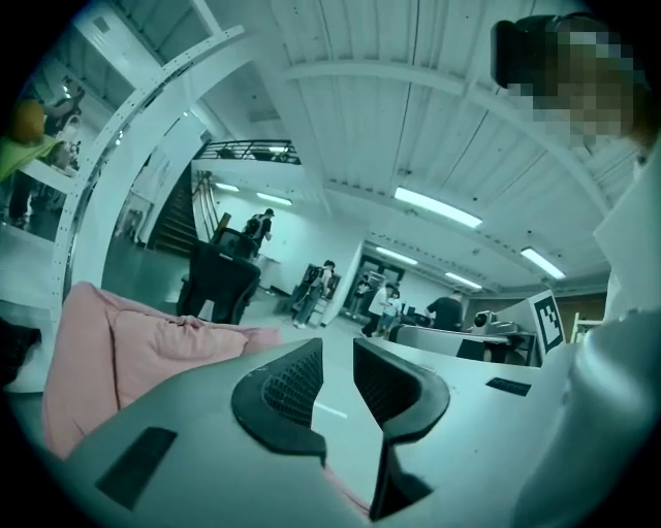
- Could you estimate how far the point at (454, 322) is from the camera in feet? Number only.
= 6.7
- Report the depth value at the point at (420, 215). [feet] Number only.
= 7.8
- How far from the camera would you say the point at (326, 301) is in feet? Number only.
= 11.5
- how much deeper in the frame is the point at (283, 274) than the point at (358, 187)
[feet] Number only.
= 3.8
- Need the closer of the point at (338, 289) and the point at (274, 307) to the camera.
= point at (274, 307)
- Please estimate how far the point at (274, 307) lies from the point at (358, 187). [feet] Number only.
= 9.8
